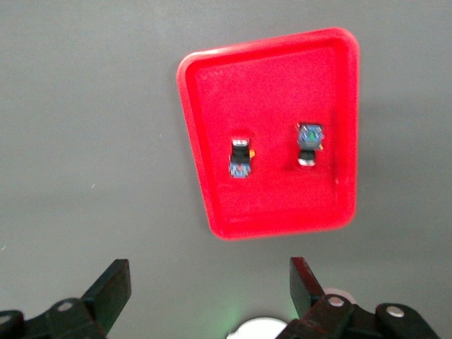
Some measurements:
Q1. The distance from the gripper fingertips to the tray seen at [282, 92] is what? (in centimetres)
A1. 34.7 centimetres.

